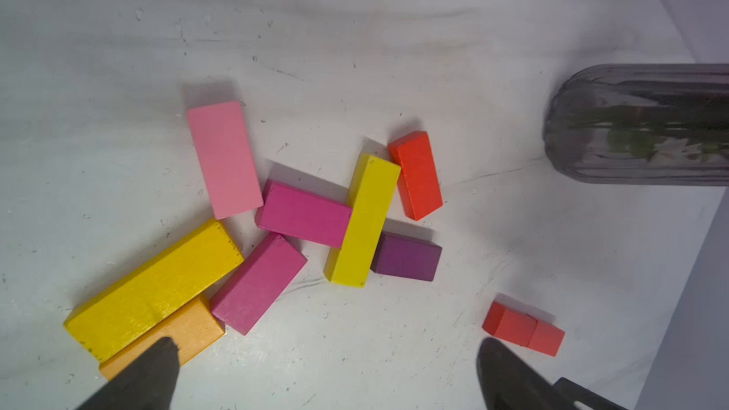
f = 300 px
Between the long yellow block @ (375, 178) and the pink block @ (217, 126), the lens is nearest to the pink block.
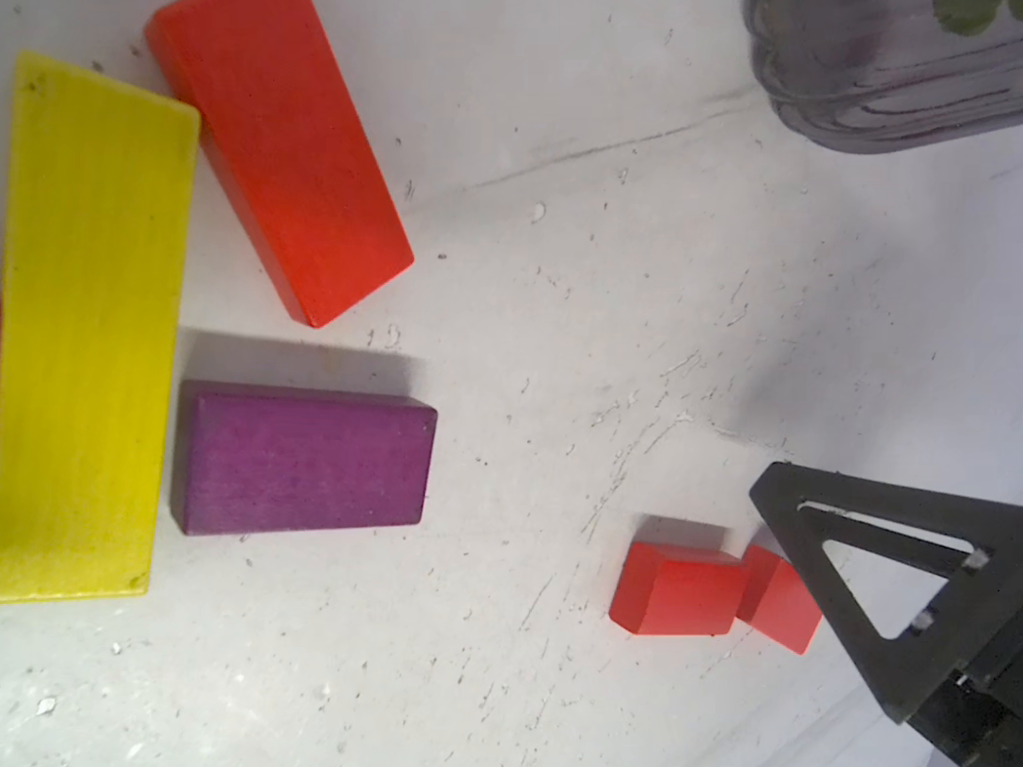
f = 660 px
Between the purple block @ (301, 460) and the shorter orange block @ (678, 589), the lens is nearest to the purple block.
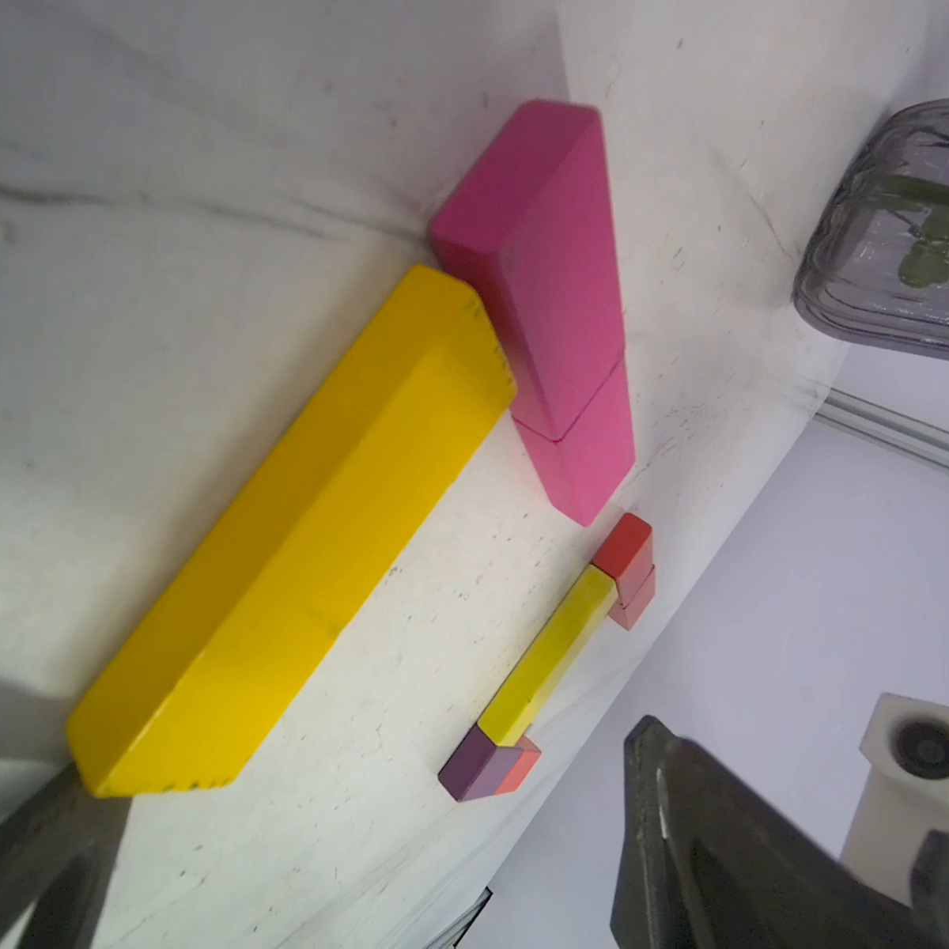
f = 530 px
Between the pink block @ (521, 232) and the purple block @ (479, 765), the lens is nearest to the pink block.
